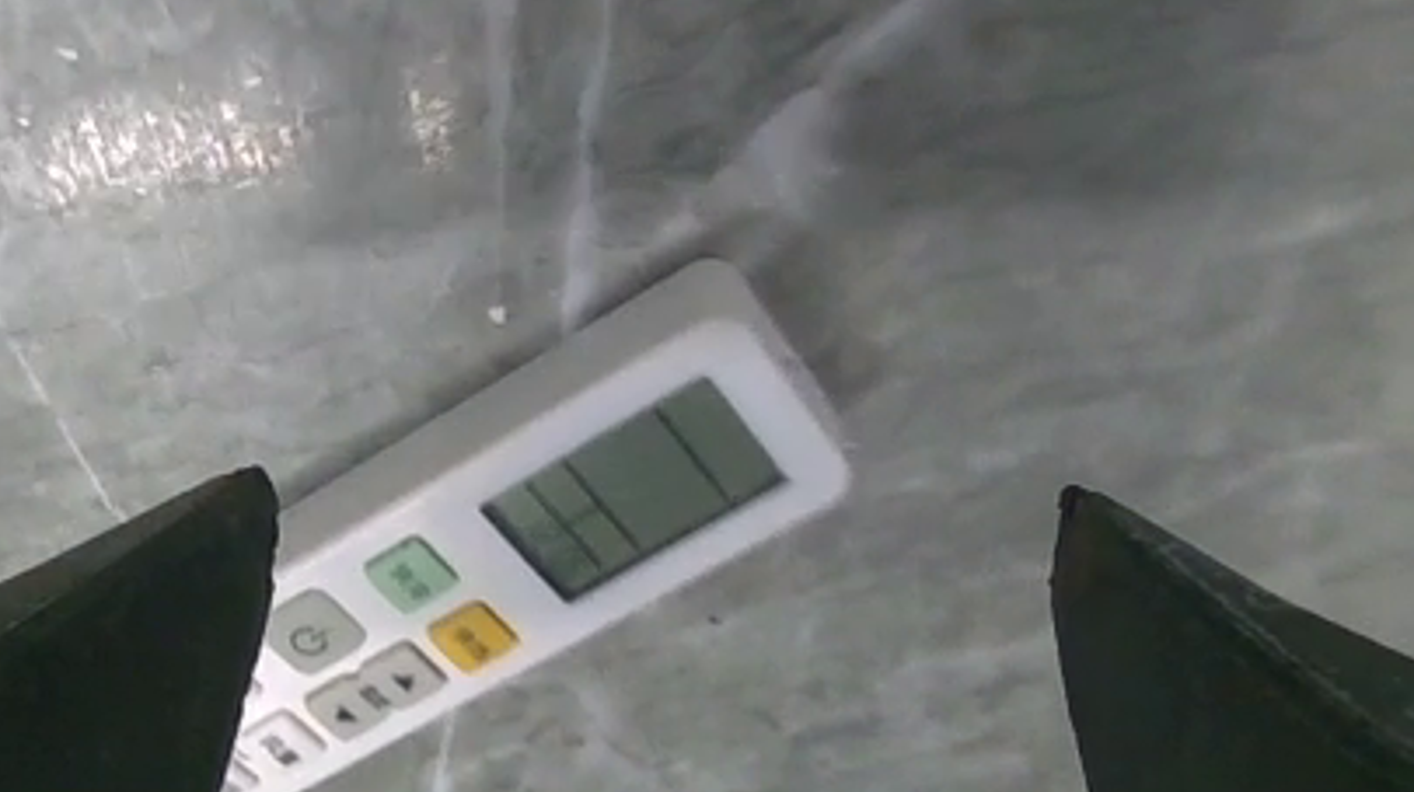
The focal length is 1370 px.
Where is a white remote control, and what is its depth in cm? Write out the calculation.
Location: (654, 448)
Opposite edges: (418, 429), (543, 659)
Apparent size = sqrt((543 - 418)**2 + (659 - 429)**2) = 262 px
Real size ~ 3.8 cm
Depth = focal length * real size / apparent size = 1370 * 3.8 / 262 = 19.9 cm
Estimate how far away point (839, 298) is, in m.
0.198
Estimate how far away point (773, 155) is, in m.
0.186
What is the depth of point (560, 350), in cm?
19.6
